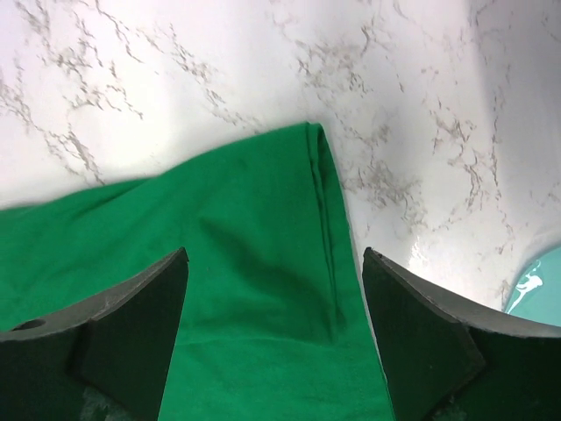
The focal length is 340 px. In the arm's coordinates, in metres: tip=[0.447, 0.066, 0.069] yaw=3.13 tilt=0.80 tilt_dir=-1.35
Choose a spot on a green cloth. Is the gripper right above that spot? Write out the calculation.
Green cloth: at (275, 344)
Spot straight below the gripper: (296, 239)
Offset right in the image ≈ -0.014 m
Offset up in the image ≈ -0.067 m
Image right, in the arm's axes = (cos(yaw), sin(yaw)) = (cos(3.13), sin(3.13)) = (-1.000, 0.012)
Image up, in the arm's axes = (-sin(yaw), cos(yaw)) = (-0.012, -1.000)
Move = offset right × image right + offset up × image up = -0.014 × (-1.000, 0.012) + (-0.067) × (-0.012, -1.000) = (0.015, 0.067) m
New position = tip + move = (0.447, 0.066) + (0.015, 0.067) = (0.462, 0.133) m
Distance to move = √(0.015² + 0.067²) = 0.069 m
Lined up (within 0.02 m)? 0.069 ≥ 0.02, so no
